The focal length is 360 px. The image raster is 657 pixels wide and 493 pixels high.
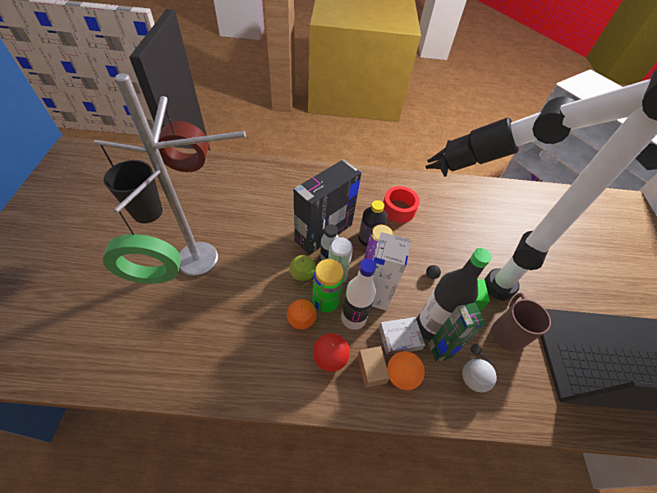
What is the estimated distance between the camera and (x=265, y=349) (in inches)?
31.64

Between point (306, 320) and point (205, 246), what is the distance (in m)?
0.345

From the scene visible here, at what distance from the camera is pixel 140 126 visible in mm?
589

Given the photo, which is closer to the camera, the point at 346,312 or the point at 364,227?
the point at 346,312

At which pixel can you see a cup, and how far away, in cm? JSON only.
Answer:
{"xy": [131, 179], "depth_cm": 70.1}

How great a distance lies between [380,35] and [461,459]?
6.781 feet

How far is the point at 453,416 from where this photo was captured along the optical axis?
747 millimetres

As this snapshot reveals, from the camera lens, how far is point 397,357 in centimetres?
74.8

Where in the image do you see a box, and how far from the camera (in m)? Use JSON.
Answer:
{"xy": [401, 336], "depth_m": 0.811}

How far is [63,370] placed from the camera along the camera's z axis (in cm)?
75.1

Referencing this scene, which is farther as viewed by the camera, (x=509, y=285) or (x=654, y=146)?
(x=654, y=146)

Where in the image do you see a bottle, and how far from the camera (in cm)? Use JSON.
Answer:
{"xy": [360, 296], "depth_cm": 72.3}

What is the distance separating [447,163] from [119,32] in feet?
5.832

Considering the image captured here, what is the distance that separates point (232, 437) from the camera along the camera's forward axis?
4.243ft

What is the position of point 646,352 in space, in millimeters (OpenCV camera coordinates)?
(741, 246, 844)

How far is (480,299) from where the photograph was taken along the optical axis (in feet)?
2.767

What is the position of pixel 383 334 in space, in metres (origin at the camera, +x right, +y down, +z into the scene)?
(0.124, 0.196, 0.814)

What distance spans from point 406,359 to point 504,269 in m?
0.339

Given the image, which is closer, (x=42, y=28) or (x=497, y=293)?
(x=497, y=293)

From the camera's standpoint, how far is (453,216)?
107.0cm
